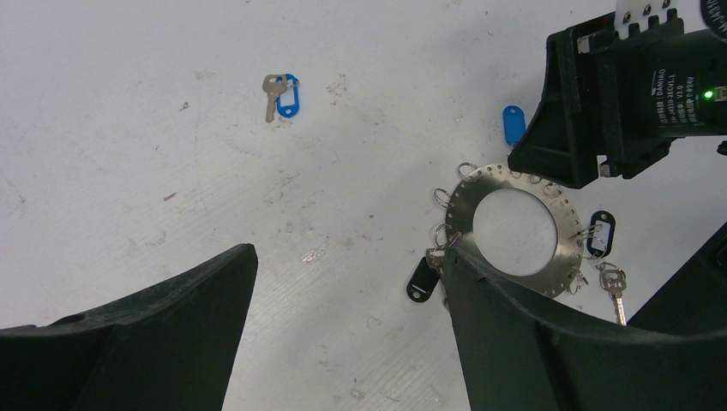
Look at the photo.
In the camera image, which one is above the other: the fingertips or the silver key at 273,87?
the silver key at 273,87
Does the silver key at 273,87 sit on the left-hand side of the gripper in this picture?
yes
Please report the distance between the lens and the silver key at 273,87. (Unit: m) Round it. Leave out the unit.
0.37
